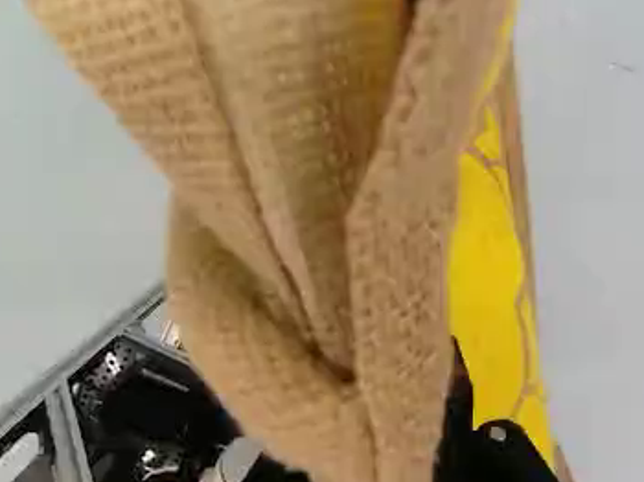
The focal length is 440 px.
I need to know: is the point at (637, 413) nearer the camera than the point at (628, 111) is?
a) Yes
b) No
b)
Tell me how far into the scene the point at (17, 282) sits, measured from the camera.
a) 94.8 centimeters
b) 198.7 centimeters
a)
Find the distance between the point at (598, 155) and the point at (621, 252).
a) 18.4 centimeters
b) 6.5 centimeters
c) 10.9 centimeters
a)
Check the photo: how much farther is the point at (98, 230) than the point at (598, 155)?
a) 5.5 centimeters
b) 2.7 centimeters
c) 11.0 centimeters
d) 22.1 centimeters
d)
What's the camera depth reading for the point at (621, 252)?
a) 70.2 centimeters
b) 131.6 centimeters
a)
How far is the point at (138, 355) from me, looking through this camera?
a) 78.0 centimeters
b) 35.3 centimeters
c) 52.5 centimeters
c)
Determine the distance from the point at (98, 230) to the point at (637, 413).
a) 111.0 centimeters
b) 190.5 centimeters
a)
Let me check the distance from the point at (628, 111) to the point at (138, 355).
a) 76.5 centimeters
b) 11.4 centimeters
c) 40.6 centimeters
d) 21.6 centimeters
a)
